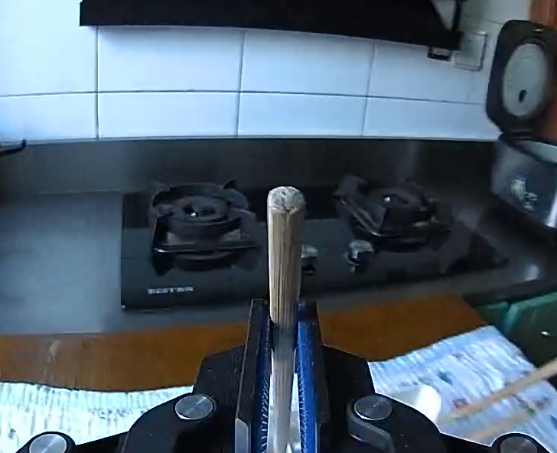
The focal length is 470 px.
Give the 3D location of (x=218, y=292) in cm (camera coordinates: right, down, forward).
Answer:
(-9.5, 10.6, 74.5)

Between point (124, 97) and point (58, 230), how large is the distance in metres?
0.34

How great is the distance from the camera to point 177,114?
1.04m

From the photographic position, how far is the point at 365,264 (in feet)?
2.83

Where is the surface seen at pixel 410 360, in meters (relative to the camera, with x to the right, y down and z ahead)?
(0.177, 0.183, 0.604)

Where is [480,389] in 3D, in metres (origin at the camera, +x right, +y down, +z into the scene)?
(0.262, 0.216, 0.552)

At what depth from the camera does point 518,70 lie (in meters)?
1.04

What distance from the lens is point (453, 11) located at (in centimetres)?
103.7

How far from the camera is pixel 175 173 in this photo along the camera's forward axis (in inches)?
42.48

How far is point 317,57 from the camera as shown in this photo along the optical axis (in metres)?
1.07

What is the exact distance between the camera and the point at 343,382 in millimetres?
94

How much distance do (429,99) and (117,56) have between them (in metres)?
0.81

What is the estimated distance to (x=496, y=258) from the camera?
0.91 meters

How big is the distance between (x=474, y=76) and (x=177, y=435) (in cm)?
134.9

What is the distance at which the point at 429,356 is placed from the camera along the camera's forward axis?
60.9cm

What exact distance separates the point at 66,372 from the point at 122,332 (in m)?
0.11

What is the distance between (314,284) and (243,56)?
55.3 centimetres

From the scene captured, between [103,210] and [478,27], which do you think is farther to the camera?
[478,27]

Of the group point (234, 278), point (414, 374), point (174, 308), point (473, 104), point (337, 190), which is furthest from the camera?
point (473, 104)

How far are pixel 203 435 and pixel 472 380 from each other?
0.58 metres

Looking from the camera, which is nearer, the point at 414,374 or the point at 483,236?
the point at 414,374

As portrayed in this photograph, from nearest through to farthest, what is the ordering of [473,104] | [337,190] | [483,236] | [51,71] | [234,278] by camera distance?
[234,278], [51,71], [483,236], [337,190], [473,104]

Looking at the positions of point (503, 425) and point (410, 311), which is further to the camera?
point (410, 311)
